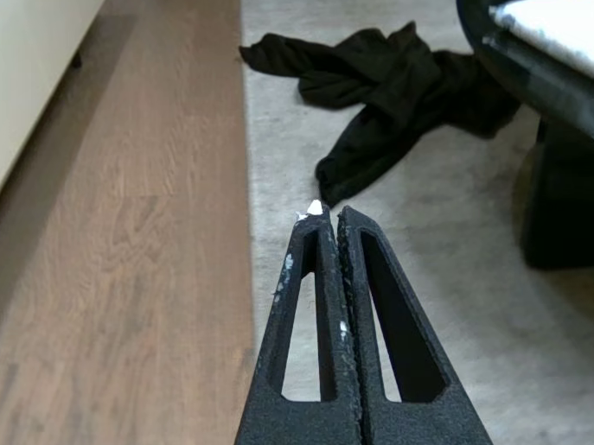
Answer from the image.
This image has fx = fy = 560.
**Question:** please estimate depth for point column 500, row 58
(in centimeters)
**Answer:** About 67.4 centimeters

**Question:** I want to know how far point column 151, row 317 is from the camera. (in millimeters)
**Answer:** About 913 millimeters

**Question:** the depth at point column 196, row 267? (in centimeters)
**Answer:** About 99.1 centimeters

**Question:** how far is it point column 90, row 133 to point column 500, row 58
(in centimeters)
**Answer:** About 93.2 centimeters

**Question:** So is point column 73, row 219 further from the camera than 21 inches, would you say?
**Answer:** Yes

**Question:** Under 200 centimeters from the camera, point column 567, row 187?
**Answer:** Yes

